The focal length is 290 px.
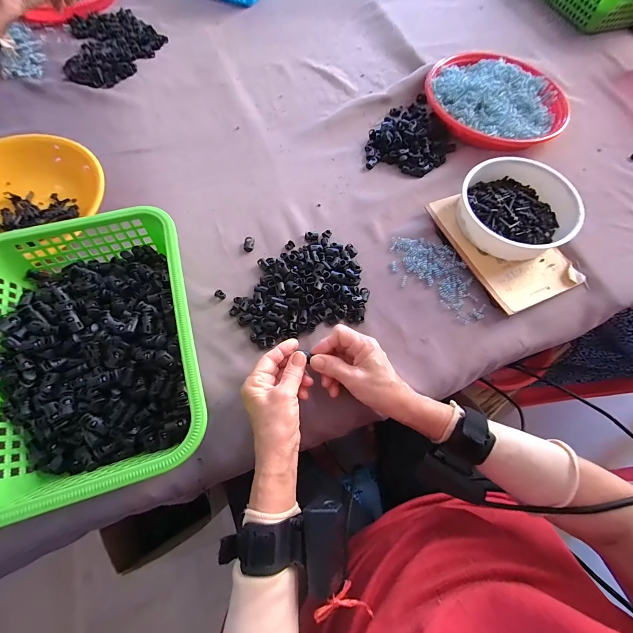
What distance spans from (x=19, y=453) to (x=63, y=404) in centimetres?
7.0

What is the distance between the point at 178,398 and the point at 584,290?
557 millimetres

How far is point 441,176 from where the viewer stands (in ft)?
1.63

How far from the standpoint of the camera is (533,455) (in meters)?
0.28

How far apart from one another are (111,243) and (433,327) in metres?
0.43

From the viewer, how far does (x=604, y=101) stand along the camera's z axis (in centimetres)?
57.8

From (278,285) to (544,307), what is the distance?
0.38m

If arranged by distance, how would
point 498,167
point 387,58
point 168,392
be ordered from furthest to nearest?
point 387,58 → point 498,167 → point 168,392

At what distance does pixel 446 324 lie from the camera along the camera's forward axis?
0.40 meters

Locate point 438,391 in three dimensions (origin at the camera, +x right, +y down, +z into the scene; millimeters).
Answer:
(156, 97, 377)

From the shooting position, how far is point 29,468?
0.30 m

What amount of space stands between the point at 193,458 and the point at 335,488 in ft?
0.72

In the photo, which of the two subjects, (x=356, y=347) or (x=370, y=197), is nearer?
(x=356, y=347)

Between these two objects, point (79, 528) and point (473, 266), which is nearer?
point (79, 528)

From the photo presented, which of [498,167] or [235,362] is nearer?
[235,362]

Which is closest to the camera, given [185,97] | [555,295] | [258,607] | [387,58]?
[258,607]

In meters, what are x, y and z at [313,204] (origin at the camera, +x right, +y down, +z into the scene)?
(-0.005, -0.180, 0.473)

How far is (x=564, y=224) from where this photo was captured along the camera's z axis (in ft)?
1.43

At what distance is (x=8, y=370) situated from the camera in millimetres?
300

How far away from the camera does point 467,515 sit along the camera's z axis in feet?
1.05

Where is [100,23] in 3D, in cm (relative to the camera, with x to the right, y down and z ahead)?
(-45.4, -61.6, 61.7)

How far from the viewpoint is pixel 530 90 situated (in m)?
0.54

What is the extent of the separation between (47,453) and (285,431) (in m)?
0.25
